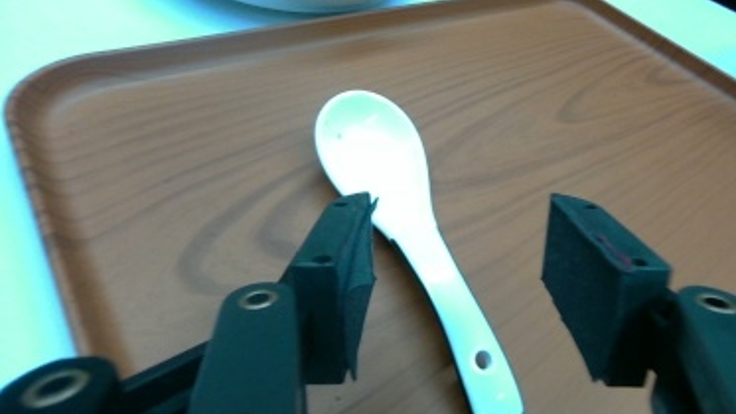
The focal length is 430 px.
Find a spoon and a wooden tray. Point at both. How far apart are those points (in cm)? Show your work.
Spoon: at (369, 148), depth ≈ 17.7 cm
Wooden tray: at (559, 103), depth ≈ 25.2 cm
Gap in the image plane ≈ 10.9 cm
Depth gap = 25.2 - 17.7 = 7.5 cm
Straight-line distance = √(gap in the image plane² + depth gap²) = √(10.9² + 7.5²) = 13.2 cm
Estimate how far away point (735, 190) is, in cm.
23.0
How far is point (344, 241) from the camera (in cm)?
7.8
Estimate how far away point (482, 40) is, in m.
0.283
